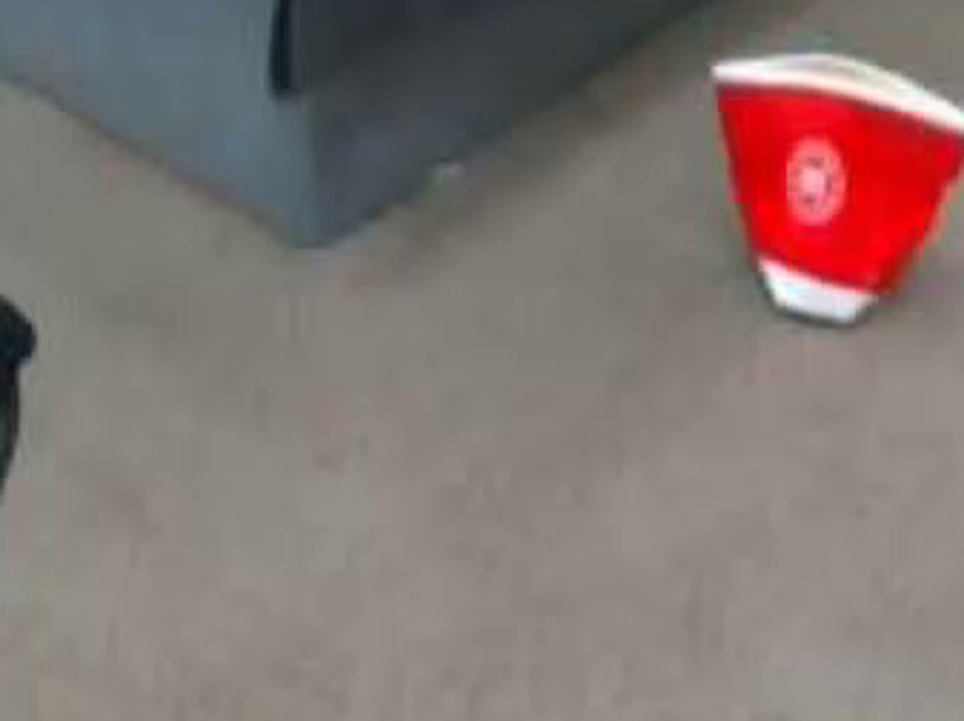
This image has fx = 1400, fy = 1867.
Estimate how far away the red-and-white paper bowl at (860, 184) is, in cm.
79.9
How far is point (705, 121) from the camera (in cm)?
101.1
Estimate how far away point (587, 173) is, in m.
0.964
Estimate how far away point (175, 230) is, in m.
0.935
